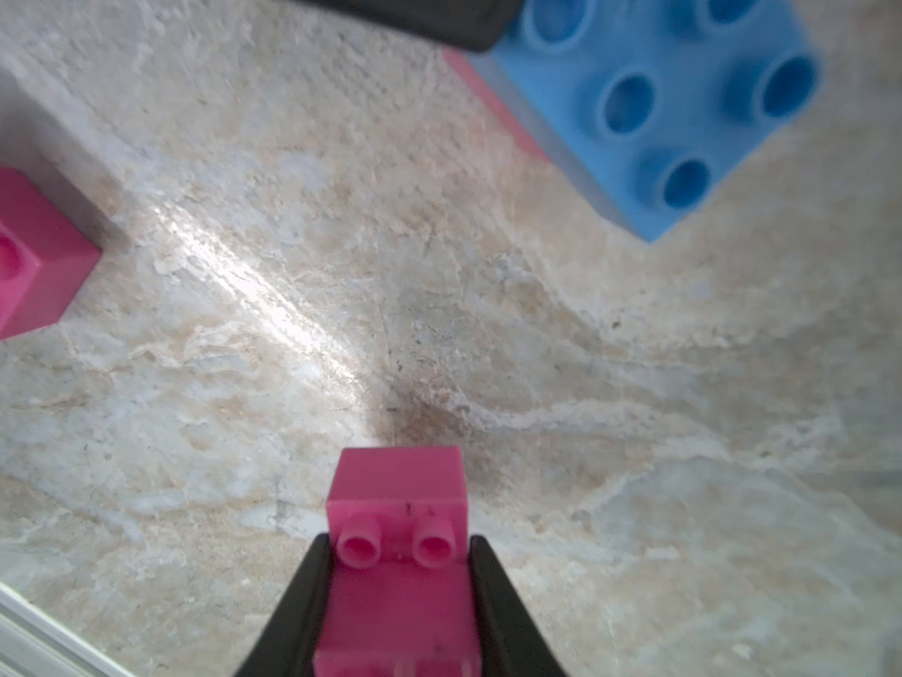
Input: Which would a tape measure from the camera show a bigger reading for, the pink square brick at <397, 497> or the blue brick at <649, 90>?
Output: The pink square brick.
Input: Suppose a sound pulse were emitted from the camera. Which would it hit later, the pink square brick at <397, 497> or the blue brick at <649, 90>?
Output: The pink square brick.
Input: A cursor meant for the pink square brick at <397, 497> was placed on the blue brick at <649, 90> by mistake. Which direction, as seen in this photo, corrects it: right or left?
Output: Left.
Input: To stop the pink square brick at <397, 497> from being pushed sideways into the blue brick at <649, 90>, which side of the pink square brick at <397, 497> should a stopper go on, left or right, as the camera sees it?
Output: Right.
